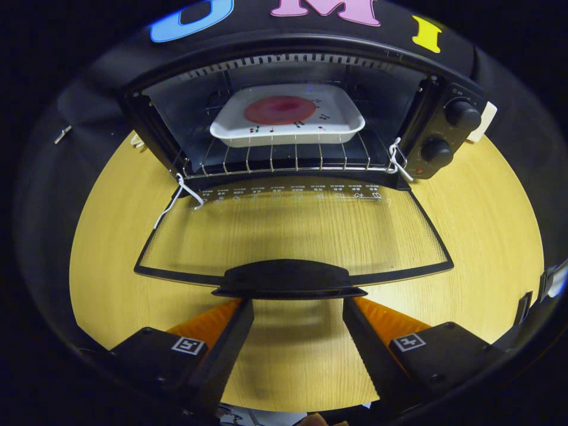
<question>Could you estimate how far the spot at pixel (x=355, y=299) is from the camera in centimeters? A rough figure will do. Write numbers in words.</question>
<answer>Twelve centimetres.</answer>
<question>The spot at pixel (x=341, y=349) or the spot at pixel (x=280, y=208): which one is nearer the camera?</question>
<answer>The spot at pixel (x=341, y=349).</answer>
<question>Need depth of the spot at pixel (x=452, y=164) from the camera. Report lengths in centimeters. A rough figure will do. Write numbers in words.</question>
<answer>Twenty-two centimetres.</answer>
